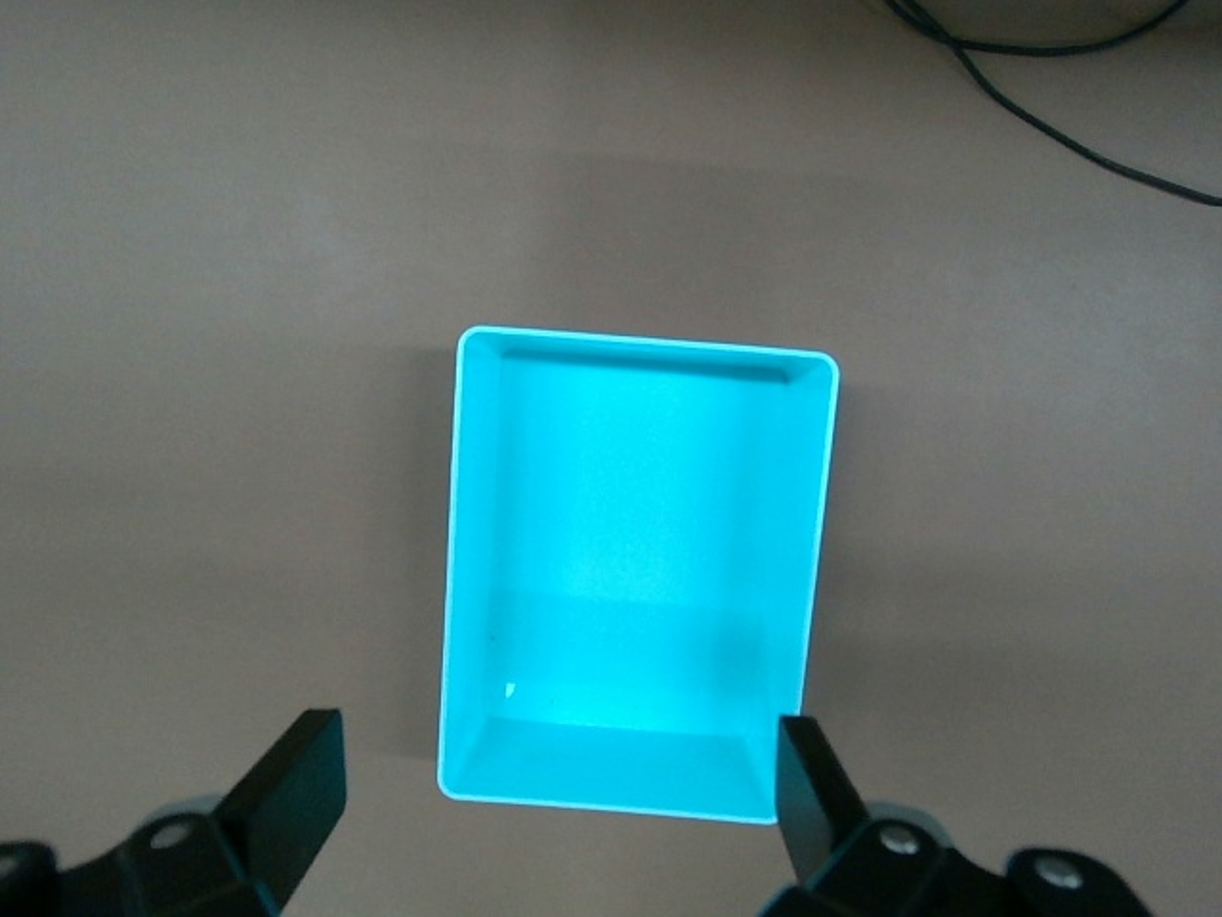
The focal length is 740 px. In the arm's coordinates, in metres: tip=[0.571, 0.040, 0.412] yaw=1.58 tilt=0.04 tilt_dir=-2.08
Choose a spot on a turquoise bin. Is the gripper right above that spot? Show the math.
Turquoise bin: pixel (638, 478)
Going straight down, the gripper lands at: (615, 486)
Error right in the picture ≈ 0.018 m
Error up in the picture ≈ 0.006 m
Picture right, in the arm's axes = (cos(yaw), sin(yaw)) = (cos(1.58), sin(1.58)) = (-0.009, 1.000)
Picture up, in the arm's axes = (-sin(yaw), cos(yaw)) = (-1.000, -0.009)
Move = error right × picture right + error up × picture up = 0.018 × (-0.009, 1.000) + 0.006 × (-1.000, -0.009) = (-0.006, 0.018) m
New position = tip + move = (0.571, 0.040) + (-0.006, 0.018) = (0.565, 0.058) m
Length of the move = √((-0.006)² + 0.018²) = 0.019 m
Lined up (within 0.02 m)? 0.019 < 0.02, so yes
